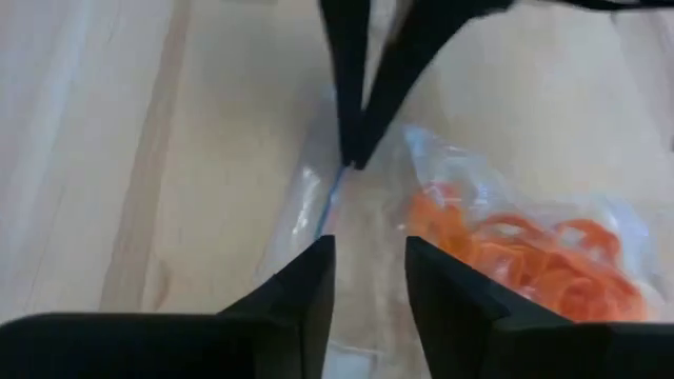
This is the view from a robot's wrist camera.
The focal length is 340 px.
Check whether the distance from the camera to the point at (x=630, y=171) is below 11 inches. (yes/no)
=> Yes
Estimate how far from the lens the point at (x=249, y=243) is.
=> Its depth is about 5.3 inches.
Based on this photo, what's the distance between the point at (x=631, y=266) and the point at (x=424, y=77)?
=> Close to 5.3 inches.
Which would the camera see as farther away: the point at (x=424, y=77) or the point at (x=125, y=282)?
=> The point at (x=424, y=77) sits farther back.
